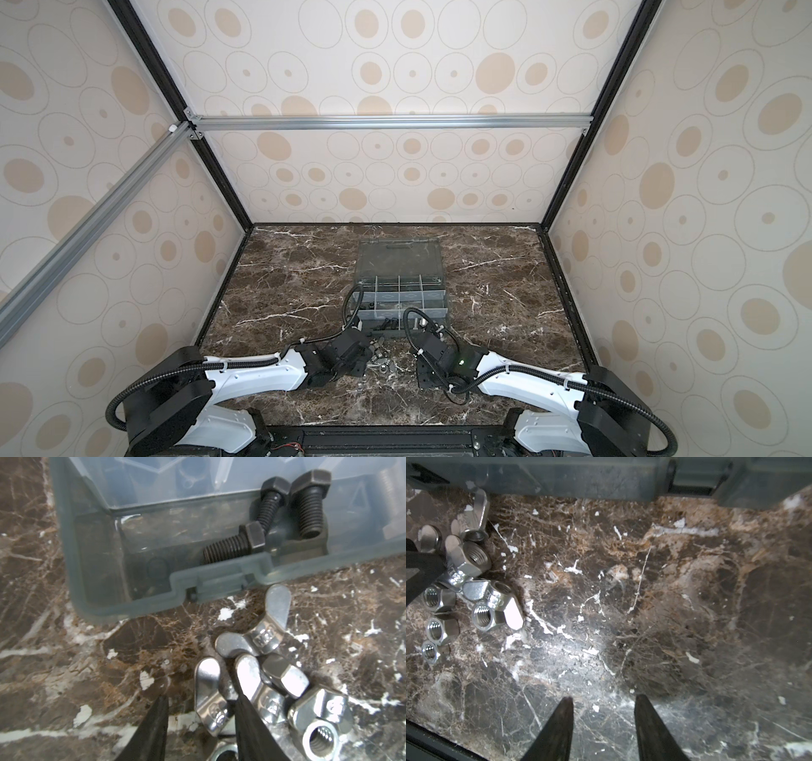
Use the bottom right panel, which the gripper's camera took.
What left-right and up-down translation of the end effector aligns it with the nuts located at column 467, row 560, leaving depth alone in cm?
=> left: 10.3, up: 5.9
What is the projected distance from the fingertips to the nuts located at column 467, row 560 along the approach direction in cm?
=> 7.2
